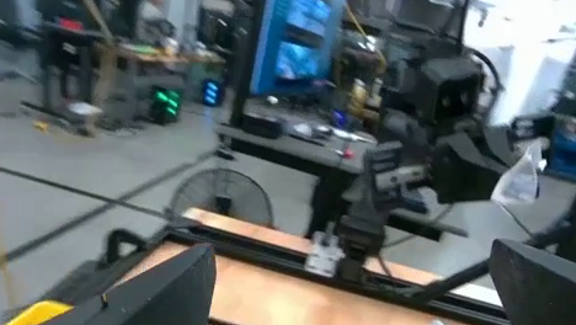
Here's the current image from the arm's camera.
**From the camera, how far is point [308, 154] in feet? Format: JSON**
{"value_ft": 3.7}

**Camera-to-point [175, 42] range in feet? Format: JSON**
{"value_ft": 15.8}

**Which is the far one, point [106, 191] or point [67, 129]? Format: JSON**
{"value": "point [67, 129]"}

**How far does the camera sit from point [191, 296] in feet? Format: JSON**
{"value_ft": 0.3}

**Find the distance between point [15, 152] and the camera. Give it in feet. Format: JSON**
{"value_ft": 10.5}

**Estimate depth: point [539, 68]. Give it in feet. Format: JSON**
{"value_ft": 13.7}

